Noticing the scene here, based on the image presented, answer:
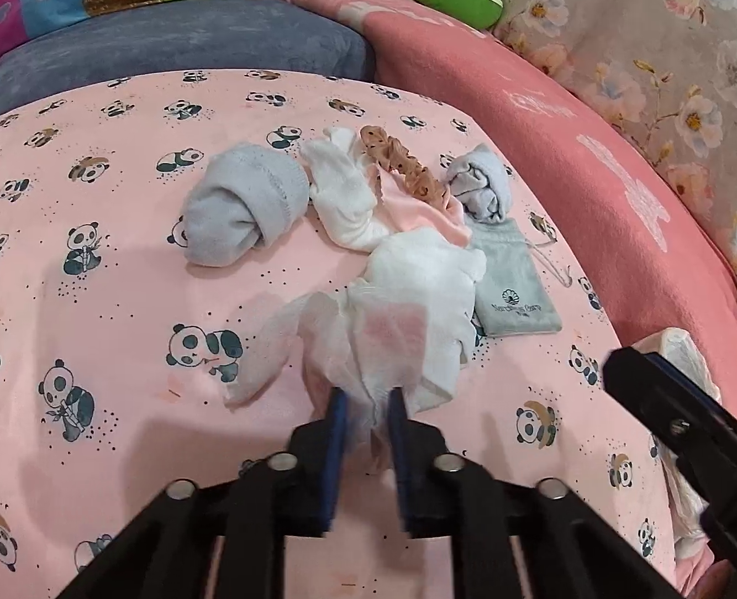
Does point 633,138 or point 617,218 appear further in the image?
point 633,138

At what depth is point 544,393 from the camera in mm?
185

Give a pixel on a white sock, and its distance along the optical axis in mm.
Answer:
(346, 198), 176 mm

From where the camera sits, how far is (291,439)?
0.090 meters

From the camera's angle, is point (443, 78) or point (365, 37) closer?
point (443, 78)

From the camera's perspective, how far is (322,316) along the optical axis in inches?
5.24

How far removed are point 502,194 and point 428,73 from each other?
362 mm

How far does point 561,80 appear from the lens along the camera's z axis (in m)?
0.790

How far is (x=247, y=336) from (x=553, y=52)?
1.186m

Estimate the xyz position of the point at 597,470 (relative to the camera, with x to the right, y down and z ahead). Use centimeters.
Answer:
(15.3, 11.3, 16.8)

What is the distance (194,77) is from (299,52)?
0.903 feet

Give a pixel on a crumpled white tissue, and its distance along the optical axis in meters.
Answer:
(390, 331), 0.139 meters

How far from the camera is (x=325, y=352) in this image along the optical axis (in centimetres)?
12.5

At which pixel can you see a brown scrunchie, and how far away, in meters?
(401,162), 0.196 meters

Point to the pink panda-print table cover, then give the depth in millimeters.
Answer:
(86,281), 127 millimeters

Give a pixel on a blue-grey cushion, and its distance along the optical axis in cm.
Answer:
(185,49), 32.1 cm

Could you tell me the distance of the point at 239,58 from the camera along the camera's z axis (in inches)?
15.06

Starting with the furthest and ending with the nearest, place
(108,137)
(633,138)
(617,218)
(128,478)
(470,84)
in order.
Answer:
(633,138), (470,84), (617,218), (108,137), (128,478)

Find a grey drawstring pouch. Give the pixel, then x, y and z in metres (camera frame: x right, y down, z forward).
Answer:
(514, 287), at (0.101, -0.009, 0.220)

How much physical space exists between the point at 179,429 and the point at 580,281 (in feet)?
1.035

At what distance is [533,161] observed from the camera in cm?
39.2

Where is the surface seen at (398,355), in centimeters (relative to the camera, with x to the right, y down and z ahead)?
(1.2, 2.2, 13.5)

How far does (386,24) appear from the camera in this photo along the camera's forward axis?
0.467m
